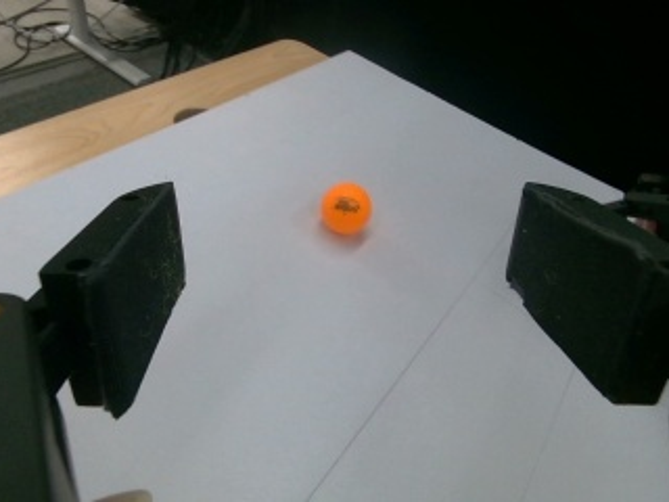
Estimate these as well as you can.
Question: the depth at the spot at (97, 120) (cm)? Digits only.
Answer: 44.4

Question: the depth at the spot at (337, 180) (cm)? Digits only.
Answer: 41.8

Question: the depth at the spot at (431, 452) (cm)? Digits only.
Answer: 26.3

Question: the depth at the spot at (588, 413) (cm)? Digits only.
Answer: 30.5

Question: the depth at the spot at (130, 57) (cm)? Digits only.
Answer: 182.2

Question: the depth at the spot at (354, 419) (cm)? Digits only.
Answer: 26.7

